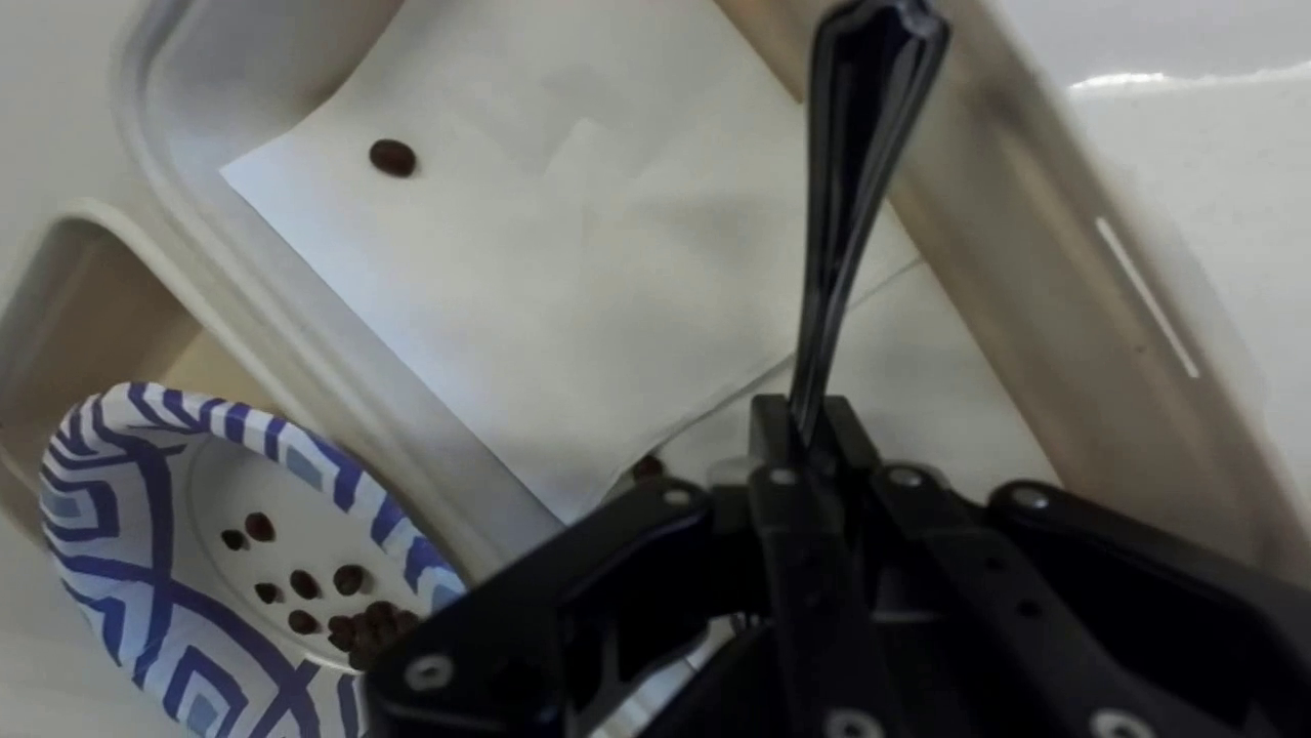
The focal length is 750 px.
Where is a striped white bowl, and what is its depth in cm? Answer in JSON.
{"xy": [153, 573], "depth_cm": 25.5}
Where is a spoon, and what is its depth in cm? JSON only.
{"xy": [843, 206], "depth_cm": 12.8}
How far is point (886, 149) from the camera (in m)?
0.122
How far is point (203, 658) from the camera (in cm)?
25.5
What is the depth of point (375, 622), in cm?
25.5
